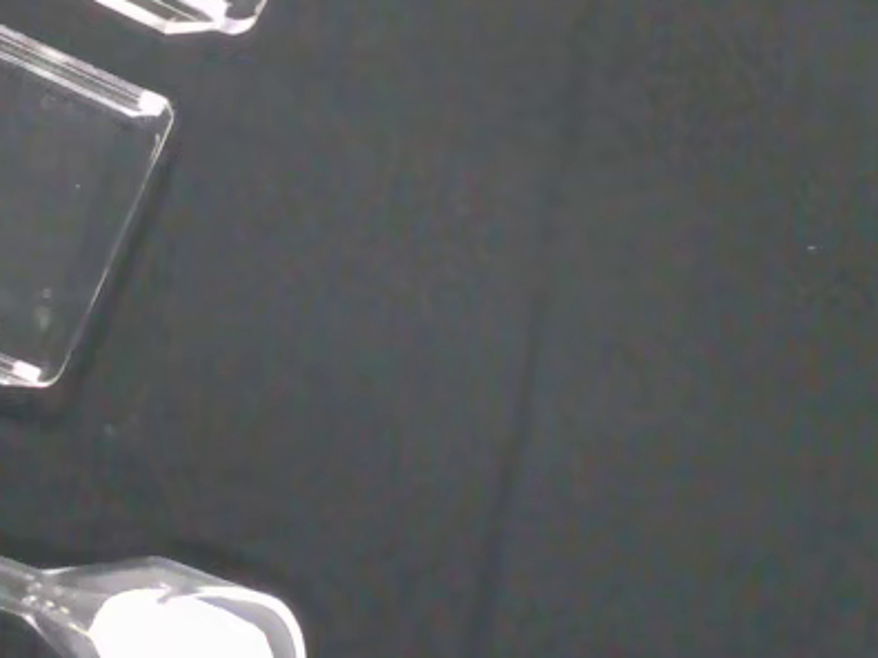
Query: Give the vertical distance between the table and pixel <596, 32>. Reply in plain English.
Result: It's 0.0 centimetres up.
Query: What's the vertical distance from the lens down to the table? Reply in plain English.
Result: It's 37.0 centimetres up.
